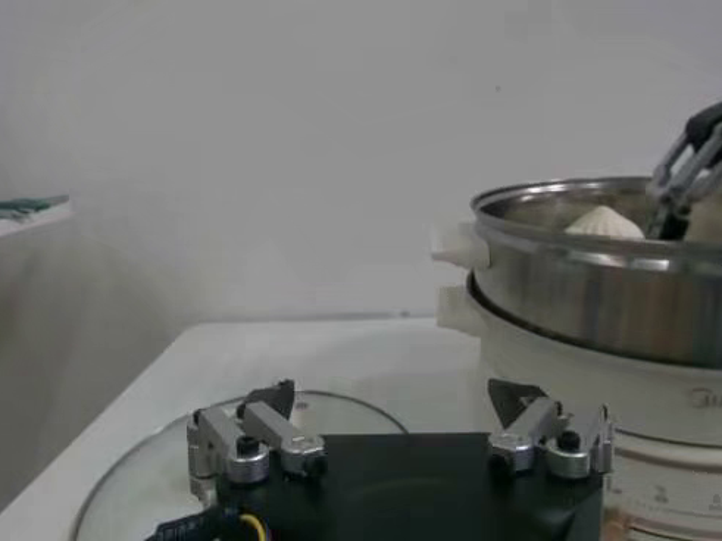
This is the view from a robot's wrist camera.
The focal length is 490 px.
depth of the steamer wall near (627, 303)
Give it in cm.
It's 28.4 cm away.
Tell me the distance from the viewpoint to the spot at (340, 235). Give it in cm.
71.9 cm or so.
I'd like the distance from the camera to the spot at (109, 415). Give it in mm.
Approximately 528 mm.
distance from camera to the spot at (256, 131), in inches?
Maybe 26.8 in.
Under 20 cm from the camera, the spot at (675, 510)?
No
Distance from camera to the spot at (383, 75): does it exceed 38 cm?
Yes
